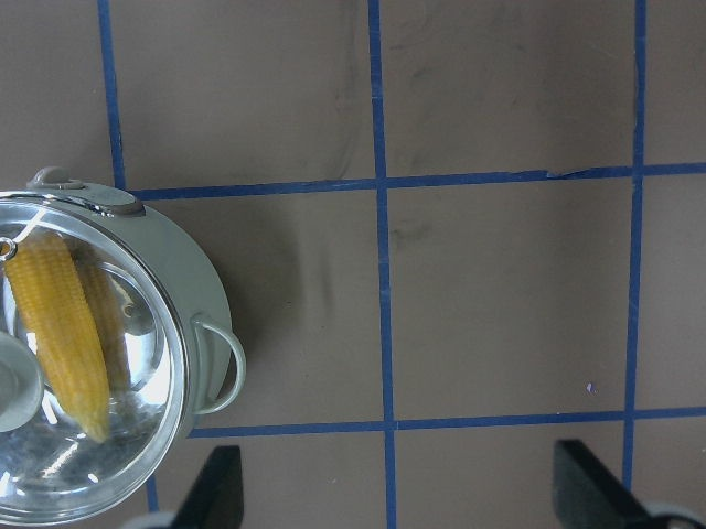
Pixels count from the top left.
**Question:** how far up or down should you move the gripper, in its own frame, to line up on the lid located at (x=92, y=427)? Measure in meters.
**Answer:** 0.089m down

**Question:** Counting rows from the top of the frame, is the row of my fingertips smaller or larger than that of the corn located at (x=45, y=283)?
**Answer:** Larger

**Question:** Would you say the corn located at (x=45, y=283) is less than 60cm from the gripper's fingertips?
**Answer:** Yes

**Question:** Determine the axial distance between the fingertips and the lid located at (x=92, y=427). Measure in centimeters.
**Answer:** 22.7cm

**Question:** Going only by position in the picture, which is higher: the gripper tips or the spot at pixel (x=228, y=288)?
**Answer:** The spot at pixel (x=228, y=288)

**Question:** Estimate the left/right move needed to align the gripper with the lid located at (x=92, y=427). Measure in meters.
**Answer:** 0.217m to the left

